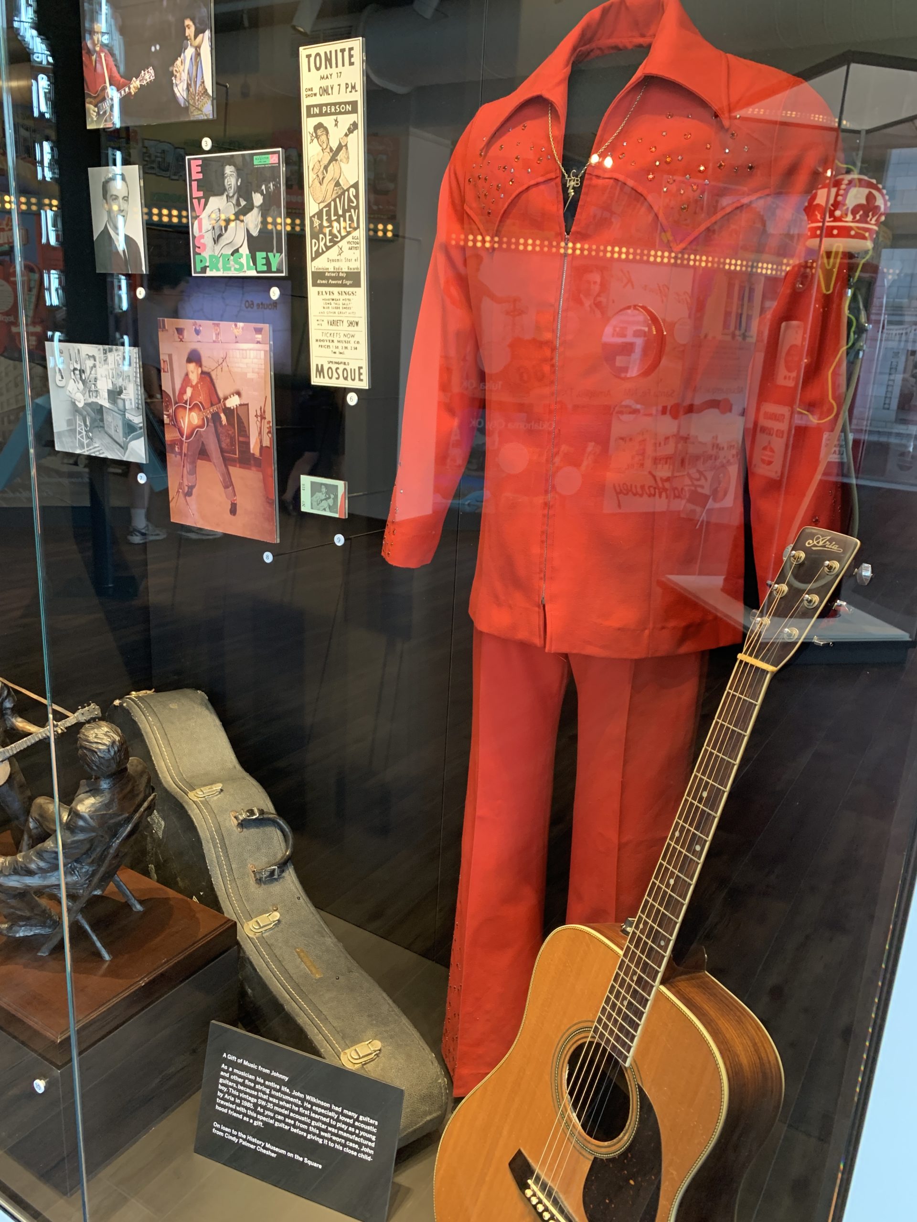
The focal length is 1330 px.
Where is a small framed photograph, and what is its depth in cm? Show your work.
Position in the image: (97, 401)
Edge pixels: (73, 343), (122, 461)
Apparent size = sqrt((122 - 73)^2 + (461 - 343)^2) = 128 px
Real size ≈ 21.4 cm
Distance = focal length * real size / apparent size = 1330 * 21.4 / 128 = 222.4 cm
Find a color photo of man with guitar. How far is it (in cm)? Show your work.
Position in the image: (219, 426)
Edge pixels: (209, 321), (229, 531)
Apparent size = sqrt((229 - 209)^2 + (531 - 321)^2) = 211 px
Real size ≈ 35.4 cm
Distance = focal length * real size / apparent size = 1330 * 35.4 / 211 = 223.1 cm
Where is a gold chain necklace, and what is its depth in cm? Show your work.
Position in the image: (594, 156)
Edge pixels: (564, 210), (645, 84)
Apparent size = sqrt((645 - 564)^2 + (210 - 84)^2) = 150 px
Real size ≈ 18.9 cm
Distance = focal length * real size / apparent size = 1330 * 18.9 / 150 = 167.6 cm
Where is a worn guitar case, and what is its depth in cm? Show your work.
Position in the image: (267, 906)
Edge pixels: (127, 697), (421, 1133)
Apparent size = sqrt((421 - 127)^2 + (1133 - 697)^2) = 526 px
Real size ≈ 87.8 cm
Distance = focal length * real size / apparent size = 1330 * 87.8 / 526 = 222.0 cm
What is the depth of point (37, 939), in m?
1.976
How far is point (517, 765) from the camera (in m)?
1.915
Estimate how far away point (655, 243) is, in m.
1.640
